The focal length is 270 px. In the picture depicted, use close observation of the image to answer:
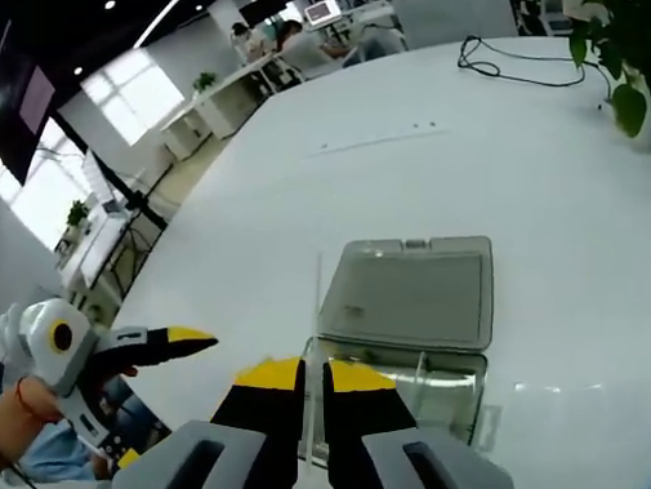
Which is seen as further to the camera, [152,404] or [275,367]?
[152,404]

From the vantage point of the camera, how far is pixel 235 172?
701 mm

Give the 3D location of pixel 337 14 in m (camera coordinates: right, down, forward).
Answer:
(0.138, -2.160, 1.899)

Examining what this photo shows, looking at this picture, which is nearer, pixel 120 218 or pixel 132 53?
pixel 120 218

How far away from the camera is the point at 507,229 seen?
0.262m

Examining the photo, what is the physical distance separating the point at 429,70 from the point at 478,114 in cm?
30.9

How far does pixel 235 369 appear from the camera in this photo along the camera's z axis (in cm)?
31.3

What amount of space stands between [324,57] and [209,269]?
199.0cm

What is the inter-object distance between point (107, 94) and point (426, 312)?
5.662 meters

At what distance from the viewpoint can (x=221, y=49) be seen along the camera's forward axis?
483.2cm

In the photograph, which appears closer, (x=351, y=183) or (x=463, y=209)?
(x=463, y=209)

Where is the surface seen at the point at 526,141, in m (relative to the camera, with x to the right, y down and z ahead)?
(0.313, -0.156, 0.314)

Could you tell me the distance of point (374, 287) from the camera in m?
0.274

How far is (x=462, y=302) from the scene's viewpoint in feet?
0.726

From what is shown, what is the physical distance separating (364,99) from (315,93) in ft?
0.956

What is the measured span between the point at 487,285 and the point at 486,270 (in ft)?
0.055

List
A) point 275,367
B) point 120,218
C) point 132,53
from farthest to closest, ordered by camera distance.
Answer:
point 132,53, point 120,218, point 275,367

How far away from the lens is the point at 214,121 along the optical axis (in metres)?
3.407

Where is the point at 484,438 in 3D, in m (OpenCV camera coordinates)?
(0.120, 0.144, 0.139)

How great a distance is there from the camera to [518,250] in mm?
242

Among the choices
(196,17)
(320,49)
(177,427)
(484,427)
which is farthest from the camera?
(196,17)

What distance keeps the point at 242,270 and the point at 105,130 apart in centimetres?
505.7

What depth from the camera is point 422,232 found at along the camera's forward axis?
317 mm
